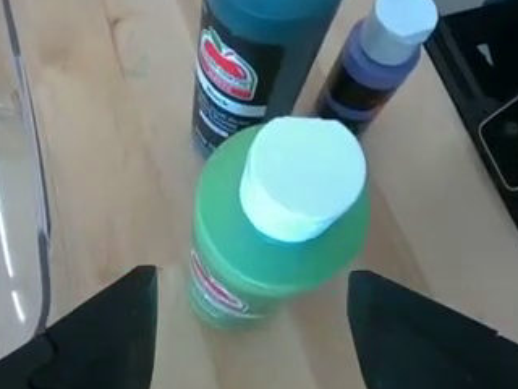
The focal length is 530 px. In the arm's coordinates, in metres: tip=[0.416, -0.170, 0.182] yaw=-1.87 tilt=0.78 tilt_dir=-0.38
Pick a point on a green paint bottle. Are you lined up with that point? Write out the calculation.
Green paint bottle: pixel (284, 209)
Going straight down, the gripper lands at: (204, 376)
Offset right in the picture ≈ 0.007 m
Offset up in the picture ≈ 0.018 m
Picture right, in the arm's axes = (cos(yaw), sin(yaw)) = (cos(-1.87), sin(-1.87)) = (-0.295, -0.956)
Picture up, in the arm's axes = (-sin(yaw), cos(yaw)) = (0.956, -0.295)
Move = offset right × picture right + offset up × picture up = 0.007 × (-0.295, -0.956) + 0.018 × (0.956, -0.295) = (0.015, -0.012) m
Goal = tip + move = (0.416, -0.170) + (0.015, -0.012) = (0.431, -0.182) m
Length of the move = √(0.015² + (-0.012)²) = 0.019 m
Lined up (within 0.02 m)? 0.019 < 0.02, so yes
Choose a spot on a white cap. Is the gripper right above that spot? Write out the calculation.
White cap: pixel (305, 174)
Going straight down, the gripper lands at: (204, 376)
Offset right in the picture ≈ 0.012 m
Offset up in the picture ≈ 0.027 m
Picture right, in the arm's axes = (cos(yaw), sin(yaw)) = (cos(-1.87), sin(-1.87)) = (-0.295, -0.956)
Picture up, in the arm's axes = (-sin(yaw), cos(yaw)) = (0.956, -0.295)
Move = offset right × picture right + offset up × picture up = 0.012 × (-0.295, -0.956) + 0.027 × (0.956, -0.295) = (0.022, -0.019) m
Goal = tip + move = (0.416, -0.170) + (0.022, -0.019) = (0.438, -0.189) m
Length of the move = √(0.022² + (-0.019)²) = 0.029 m
Lined up (within 0.02 m)? 0.029 ≥ 0.02, so no
